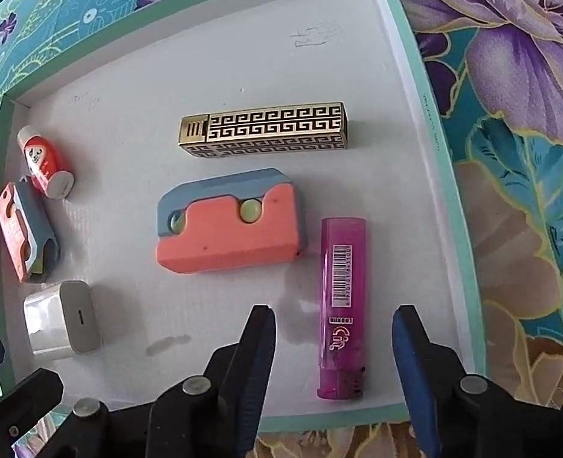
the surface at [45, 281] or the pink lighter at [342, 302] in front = the pink lighter at [342, 302]
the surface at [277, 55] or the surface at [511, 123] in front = the surface at [511, 123]
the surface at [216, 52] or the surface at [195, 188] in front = the surface at [195, 188]
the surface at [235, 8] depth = 20 centimeters
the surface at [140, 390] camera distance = 19 centimeters
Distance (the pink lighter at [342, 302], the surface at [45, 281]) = 20 centimeters
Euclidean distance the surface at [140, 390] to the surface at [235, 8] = 23 centimeters
